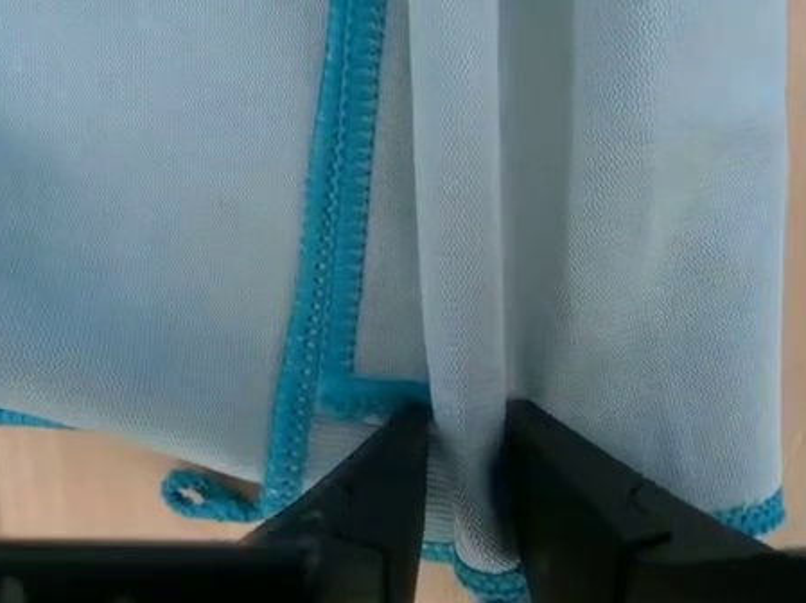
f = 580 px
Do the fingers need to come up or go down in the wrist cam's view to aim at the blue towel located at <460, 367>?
up
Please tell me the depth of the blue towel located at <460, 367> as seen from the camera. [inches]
about 4 in
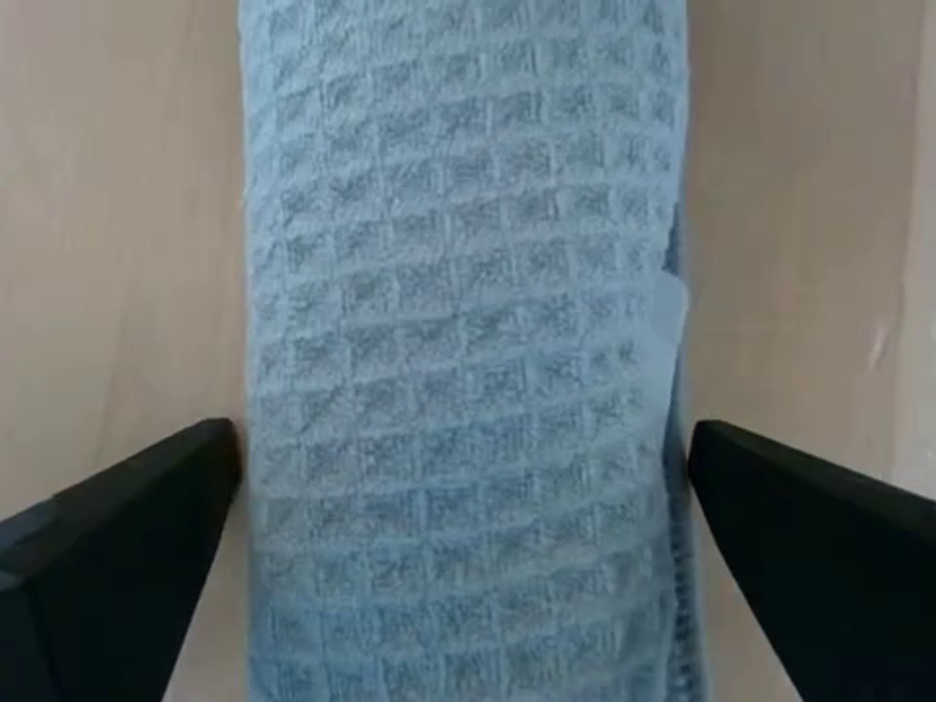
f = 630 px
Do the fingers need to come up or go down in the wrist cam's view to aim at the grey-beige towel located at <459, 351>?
up
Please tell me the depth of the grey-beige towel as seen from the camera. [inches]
about 4 in
